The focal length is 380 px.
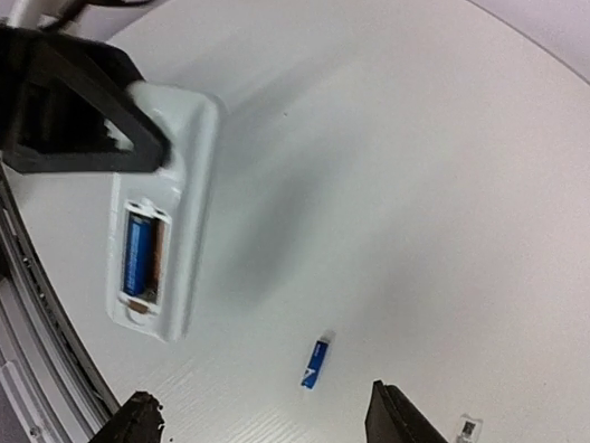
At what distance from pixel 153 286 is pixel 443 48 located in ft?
1.542

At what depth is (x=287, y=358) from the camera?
0.326m

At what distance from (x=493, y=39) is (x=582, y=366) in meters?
0.437

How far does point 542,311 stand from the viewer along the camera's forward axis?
12.63 inches

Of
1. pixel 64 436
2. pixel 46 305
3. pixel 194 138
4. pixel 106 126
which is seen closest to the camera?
pixel 194 138

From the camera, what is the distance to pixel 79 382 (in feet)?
1.054

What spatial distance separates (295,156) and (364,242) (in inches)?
4.67

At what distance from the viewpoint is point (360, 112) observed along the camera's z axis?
42.2 cm

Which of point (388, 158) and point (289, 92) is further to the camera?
point (289, 92)

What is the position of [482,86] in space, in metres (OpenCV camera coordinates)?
(0.240, -0.169, 0.431)

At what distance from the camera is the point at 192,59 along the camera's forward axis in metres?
0.480

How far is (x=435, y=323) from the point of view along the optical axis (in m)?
0.328

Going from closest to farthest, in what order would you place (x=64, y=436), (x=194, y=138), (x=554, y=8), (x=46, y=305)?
(x=194, y=138)
(x=64, y=436)
(x=46, y=305)
(x=554, y=8)

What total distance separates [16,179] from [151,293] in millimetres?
411

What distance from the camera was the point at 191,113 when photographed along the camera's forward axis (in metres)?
0.152

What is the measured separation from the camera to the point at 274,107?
434mm

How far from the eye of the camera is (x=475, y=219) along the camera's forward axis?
36.4 centimetres

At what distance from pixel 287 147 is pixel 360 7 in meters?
0.272

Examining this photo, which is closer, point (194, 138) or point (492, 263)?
point (194, 138)

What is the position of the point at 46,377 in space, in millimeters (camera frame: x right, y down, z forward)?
(-254, 164, 318)

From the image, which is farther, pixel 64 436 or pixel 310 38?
pixel 310 38

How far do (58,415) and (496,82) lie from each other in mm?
638

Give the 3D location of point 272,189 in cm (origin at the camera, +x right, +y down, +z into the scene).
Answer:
(-2.3, -3.3, 39.2)
